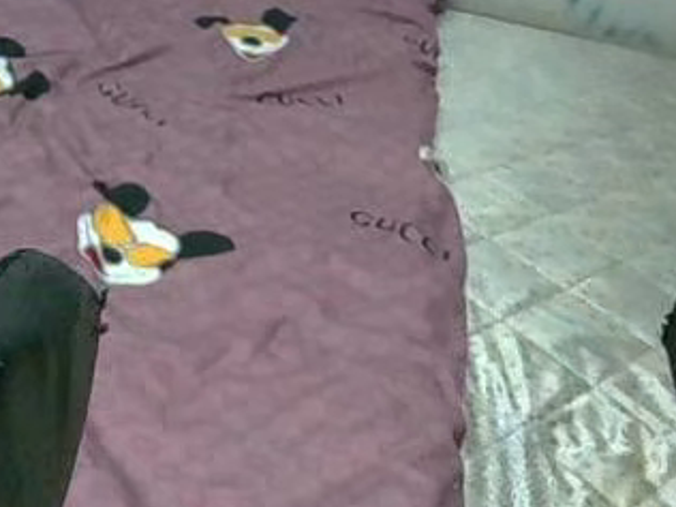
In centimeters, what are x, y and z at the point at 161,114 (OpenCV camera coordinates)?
(-18.2, -14.2, 89.7)

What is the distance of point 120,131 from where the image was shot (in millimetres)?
855

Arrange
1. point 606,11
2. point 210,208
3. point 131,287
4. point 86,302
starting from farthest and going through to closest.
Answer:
1. point 606,11
2. point 210,208
3. point 131,287
4. point 86,302

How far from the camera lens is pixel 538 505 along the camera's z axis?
0.599 m

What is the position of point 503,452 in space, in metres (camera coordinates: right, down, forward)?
(0.119, 0.144, 0.634)

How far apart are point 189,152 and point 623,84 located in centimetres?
72.8

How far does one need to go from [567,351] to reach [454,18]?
0.779 meters

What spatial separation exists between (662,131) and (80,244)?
2.654ft

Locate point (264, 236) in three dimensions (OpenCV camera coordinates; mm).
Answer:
(-65, -14, 756)

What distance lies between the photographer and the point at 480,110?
1.115 meters

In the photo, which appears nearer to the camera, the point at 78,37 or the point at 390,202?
the point at 390,202

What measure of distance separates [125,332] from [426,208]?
332mm

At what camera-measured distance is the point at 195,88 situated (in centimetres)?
94.9

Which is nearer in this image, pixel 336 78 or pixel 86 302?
pixel 86 302

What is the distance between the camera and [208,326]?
0.650m

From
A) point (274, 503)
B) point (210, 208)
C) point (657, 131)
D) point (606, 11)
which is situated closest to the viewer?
point (274, 503)

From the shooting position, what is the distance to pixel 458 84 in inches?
45.98

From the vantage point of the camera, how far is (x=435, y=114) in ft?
3.344

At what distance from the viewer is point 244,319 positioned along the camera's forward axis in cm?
66.3

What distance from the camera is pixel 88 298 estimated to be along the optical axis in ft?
0.314

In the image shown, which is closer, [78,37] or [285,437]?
[285,437]

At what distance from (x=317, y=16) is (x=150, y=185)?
466 millimetres

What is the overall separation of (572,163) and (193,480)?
0.670m
